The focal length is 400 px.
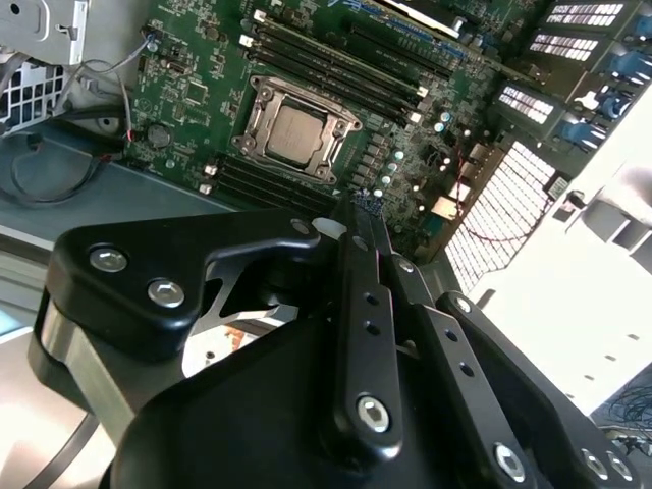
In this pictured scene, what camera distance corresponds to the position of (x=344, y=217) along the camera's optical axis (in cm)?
14.4

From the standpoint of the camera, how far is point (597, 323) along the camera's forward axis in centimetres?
48.9

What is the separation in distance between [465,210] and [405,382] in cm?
30.0

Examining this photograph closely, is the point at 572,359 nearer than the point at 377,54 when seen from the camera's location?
No

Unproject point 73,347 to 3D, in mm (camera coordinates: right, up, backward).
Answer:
(-47, -20, -75)

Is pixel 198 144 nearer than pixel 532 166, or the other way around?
pixel 532 166

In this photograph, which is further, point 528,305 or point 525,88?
point 528,305

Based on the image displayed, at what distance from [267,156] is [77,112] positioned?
183 millimetres

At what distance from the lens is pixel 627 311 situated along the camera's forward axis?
1.570 feet

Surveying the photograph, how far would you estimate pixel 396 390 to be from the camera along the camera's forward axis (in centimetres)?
7.0

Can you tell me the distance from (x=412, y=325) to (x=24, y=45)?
30.3 cm

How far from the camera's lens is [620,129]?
20.3 cm

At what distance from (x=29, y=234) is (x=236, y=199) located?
179 millimetres

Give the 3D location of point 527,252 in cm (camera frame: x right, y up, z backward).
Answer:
(12.2, -0.6, -24.2)

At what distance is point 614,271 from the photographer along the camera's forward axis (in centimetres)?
44.8

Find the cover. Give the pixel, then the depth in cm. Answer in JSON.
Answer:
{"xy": [267, 102], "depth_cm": 34.2}

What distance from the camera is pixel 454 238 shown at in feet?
1.18

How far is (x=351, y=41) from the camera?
1.055 ft
